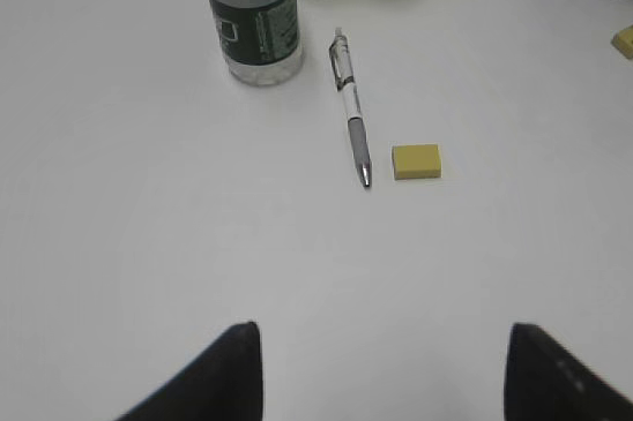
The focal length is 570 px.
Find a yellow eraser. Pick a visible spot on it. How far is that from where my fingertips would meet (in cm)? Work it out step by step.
Where the fingertips would meet: pixel (380, 362), depth ≈ 12.0 cm
Yellow eraser: pixel (414, 160), depth ≈ 38.5 cm
Ahead = object depth - fingertip depth = 38.5 - 12.0 = 26.5 cm
Right of the fingertips ≈ 2.8 cm
Down from the fingertips ≈ -6.7 cm
Straight-line distance = √(ahead² + right² + down²) = √(26.5² + 2.8² + (-6.7)²) = 27.5 cm
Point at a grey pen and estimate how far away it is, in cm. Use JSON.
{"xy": [340, 57], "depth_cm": 43.3}
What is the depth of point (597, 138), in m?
0.412
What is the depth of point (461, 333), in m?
0.337
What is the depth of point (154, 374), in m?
0.320
